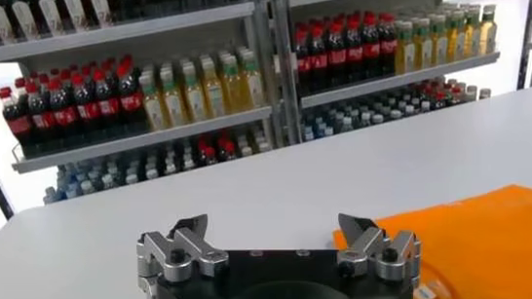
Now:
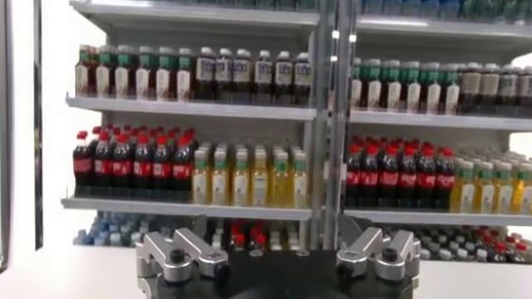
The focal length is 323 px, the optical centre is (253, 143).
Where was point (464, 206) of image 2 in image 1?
[407, 66]
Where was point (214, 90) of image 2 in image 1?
[138, 4]
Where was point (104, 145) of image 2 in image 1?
[36, 97]
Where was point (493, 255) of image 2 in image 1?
[435, 104]
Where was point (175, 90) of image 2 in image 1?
[94, 15]
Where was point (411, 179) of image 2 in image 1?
[358, 52]
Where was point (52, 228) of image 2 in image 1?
[15, 194]
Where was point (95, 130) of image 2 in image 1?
[18, 84]
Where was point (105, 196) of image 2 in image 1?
[59, 149]
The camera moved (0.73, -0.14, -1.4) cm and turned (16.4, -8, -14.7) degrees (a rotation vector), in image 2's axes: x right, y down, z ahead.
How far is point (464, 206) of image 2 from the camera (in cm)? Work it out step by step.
Match in image 1: (407, 66)
Lens distortion: small
Corrected for the turn = (407, 66) rotated by (-16.4, 8, 14.7) degrees = (468, 207)
Parallax in x = 468 - 464 = 4 px, too small to triangulate
Depth ≈ 117.9 cm
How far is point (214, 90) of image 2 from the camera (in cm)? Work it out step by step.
Match in image 1: (138, 4)
Lens distortion: small
Corrected for the turn = (138, 4) rotated by (-16.4, 8, 14.7) degrees = (217, 90)
Parallax in x = 217 - 214 = 3 px, too small to triangulate
Depth ≈ 117.3 cm
